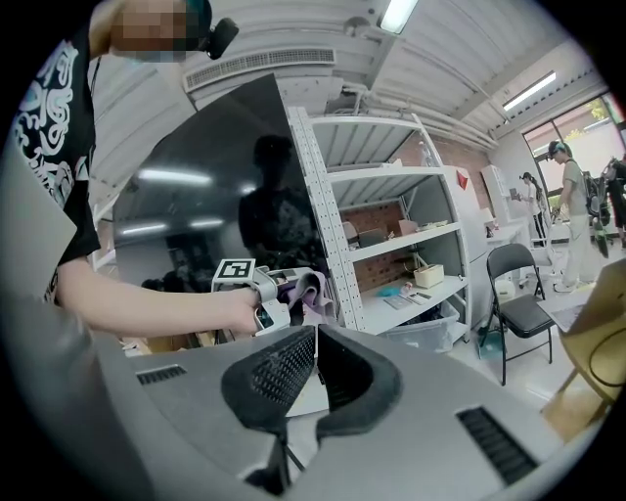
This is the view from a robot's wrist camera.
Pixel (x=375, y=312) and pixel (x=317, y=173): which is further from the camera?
Pixel (x=375, y=312)
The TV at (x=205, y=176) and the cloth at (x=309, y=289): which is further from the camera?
The TV
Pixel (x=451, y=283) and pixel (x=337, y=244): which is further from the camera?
Pixel (x=451, y=283)
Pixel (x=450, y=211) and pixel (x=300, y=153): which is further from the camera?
Pixel (x=450, y=211)
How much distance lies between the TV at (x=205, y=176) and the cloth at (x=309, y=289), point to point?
455 millimeters
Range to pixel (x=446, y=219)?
980 millimeters
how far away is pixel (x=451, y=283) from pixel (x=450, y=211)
562 millimeters
